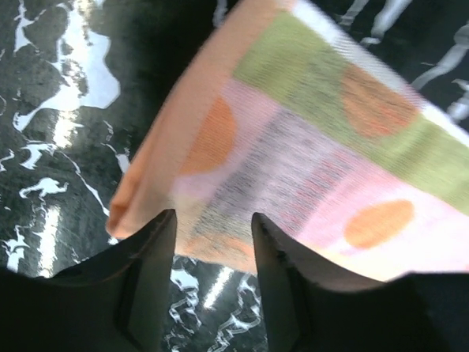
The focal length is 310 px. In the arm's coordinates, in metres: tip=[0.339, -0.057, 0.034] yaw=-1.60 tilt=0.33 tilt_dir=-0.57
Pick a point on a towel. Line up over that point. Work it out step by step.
Towel: at (285, 123)
Where the gripper would land: (211, 210)
Gap right in the image ~ 0.034 m
Gap up in the image ~ 0.044 m
Image right, in the arm's axes = (cos(yaw), sin(yaw)) = (cos(-1.60), sin(-1.60)) = (-0.029, -1.000)
Image up, in the arm's axes = (-sin(yaw), cos(yaw)) = (1.000, -0.029)
Move = gap right * image right + gap up * image up = 0.034 * (-0.029, -1.000) + 0.044 * (1.000, -0.029) = (0.043, -0.035) m
Target = tip + move = (0.339, -0.057) + (0.043, -0.035) = (0.382, -0.092) m
Distance to move = sqrt(0.043**2 + (-0.035)**2) = 0.055 m
Lined up already (within 0.02 m)? 0.055 >= 0.02, so no
